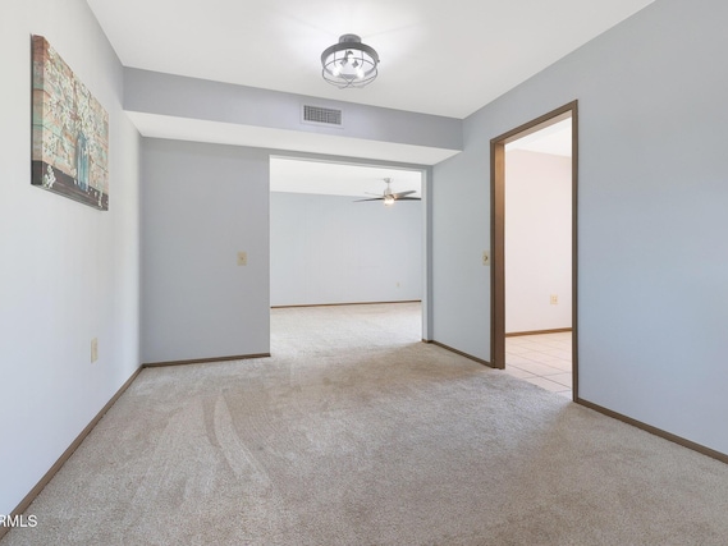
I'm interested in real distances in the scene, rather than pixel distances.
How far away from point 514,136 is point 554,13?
1.10 m

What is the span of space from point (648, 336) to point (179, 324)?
12.3 feet

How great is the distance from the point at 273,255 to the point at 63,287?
6.11 m

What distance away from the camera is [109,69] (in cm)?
239

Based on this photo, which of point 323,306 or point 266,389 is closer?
point 266,389

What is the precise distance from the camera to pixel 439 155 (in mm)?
4060

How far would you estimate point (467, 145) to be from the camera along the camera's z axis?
382 cm

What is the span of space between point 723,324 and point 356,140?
9.64 feet

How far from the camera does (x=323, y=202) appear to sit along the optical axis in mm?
8156

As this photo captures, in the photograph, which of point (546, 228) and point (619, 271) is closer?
point (619, 271)

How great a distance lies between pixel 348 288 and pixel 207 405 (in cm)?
599

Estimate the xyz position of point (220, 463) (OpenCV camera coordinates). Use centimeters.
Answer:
(-72, 96, 177)

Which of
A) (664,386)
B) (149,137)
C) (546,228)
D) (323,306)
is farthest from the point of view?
(323,306)

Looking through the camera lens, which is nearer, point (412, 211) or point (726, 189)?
point (726, 189)

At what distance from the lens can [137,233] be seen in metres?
3.17

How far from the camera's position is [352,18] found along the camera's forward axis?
2225 mm

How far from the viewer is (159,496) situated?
59.1 inches

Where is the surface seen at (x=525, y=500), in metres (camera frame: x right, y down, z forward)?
(0.67, 0.95, 1.52)

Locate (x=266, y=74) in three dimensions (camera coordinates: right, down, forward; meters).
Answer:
(-0.79, -1.61, 2.88)

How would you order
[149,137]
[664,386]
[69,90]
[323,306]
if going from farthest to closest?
[323,306], [149,137], [664,386], [69,90]

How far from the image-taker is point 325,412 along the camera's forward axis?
2408 millimetres

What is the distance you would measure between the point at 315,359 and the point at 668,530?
287 cm

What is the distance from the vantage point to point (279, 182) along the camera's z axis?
6.86 meters
